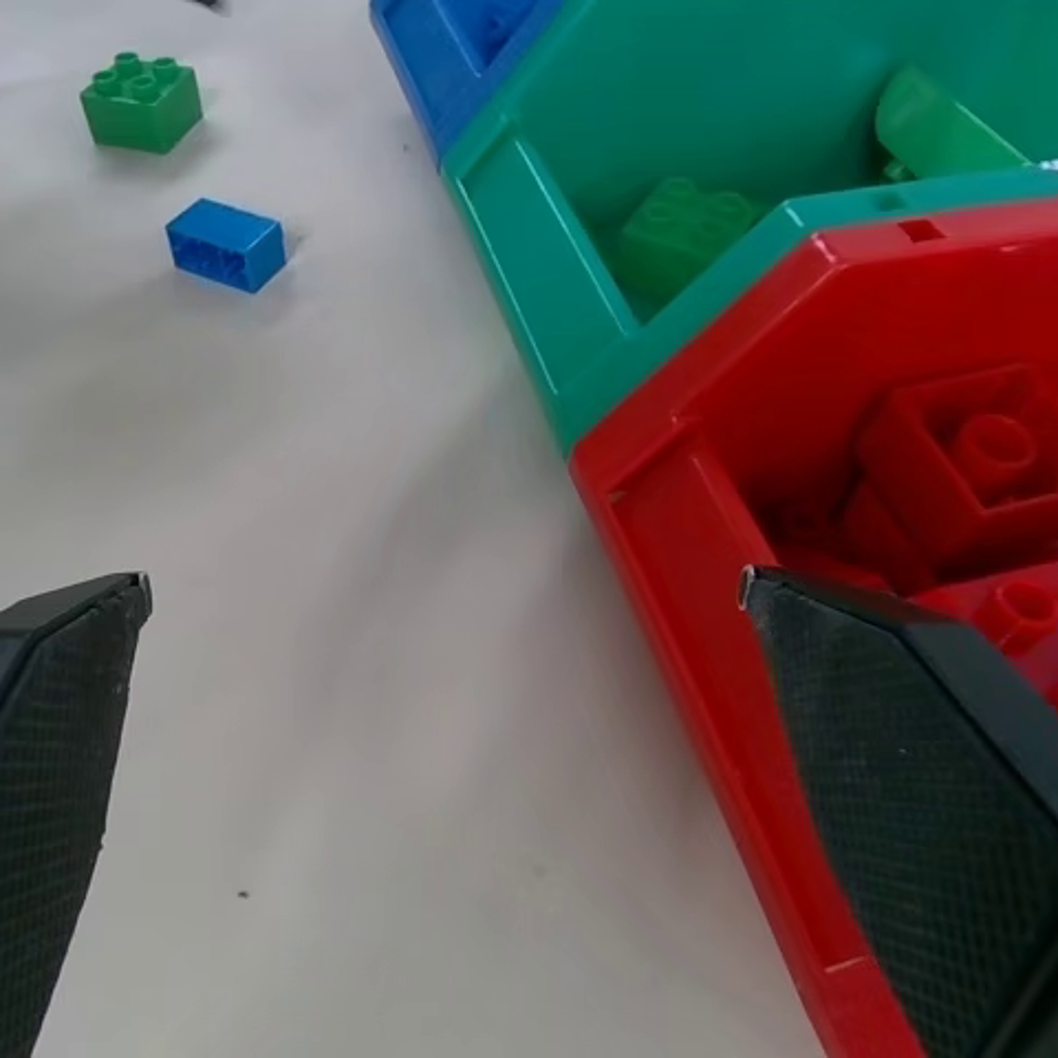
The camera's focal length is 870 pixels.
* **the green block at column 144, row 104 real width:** 4.3 centimeters
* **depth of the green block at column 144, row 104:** 30.8 centimeters
